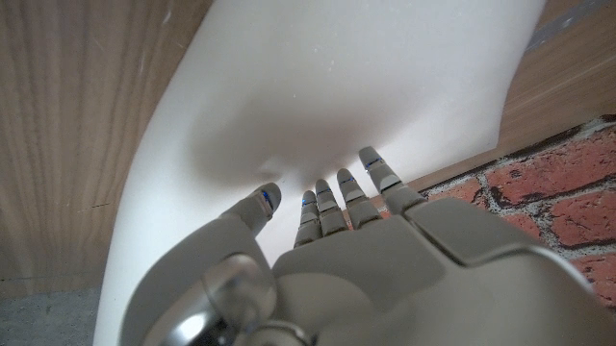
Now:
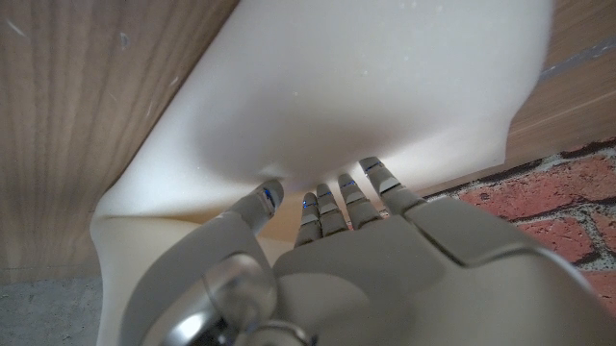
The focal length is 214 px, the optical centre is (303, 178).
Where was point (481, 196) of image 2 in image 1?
[512, 174]
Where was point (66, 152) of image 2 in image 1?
[59, 129]
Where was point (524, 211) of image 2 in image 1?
[564, 186]
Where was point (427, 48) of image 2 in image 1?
out of view
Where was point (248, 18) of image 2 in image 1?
out of view
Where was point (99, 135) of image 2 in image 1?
[92, 103]
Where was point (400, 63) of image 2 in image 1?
out of view
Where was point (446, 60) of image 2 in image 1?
out of view
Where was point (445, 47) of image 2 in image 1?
out of view
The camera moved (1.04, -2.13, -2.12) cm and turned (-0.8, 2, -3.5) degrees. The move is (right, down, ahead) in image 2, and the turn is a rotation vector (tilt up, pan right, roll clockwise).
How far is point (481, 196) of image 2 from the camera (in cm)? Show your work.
Match in image 1: (512, 174)
Lens distortion: small
Without the rotation = (512, 174) rotated by (0.8, -2, 3.5) degrees = (498, 183)
Shift in x = 498 - 481 = 17 px
Pixels from centre = 498 - 303 = 195 px
Depth = (focal length * move right - pixels from centre * move ahead) / shift = (214 * 1.04 - 195 * (-2.12)) / 17 = (222.56 - (-413.4)) / 17 = 635.96 / 17 = 37.4 cm
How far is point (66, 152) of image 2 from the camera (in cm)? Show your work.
Match in image 1: (59, 129)
Lens distortion: small
Without the rotation = (59, 129) rotated by (0.8, -2, 3.5) degrees = (44, 108)
Shift in y = 108 - 152 = -44 px
Pixels from centre = 108 - 178 = -70 px
Depth = (focal length * move down - pixels from centre * move ahead) / shift = (214 * (-2.13) - (-70) * (-2.12)) / (-44) = (-455.82 - 148.4) / (-44) = -604.22 / (-44) = 13.7 cm
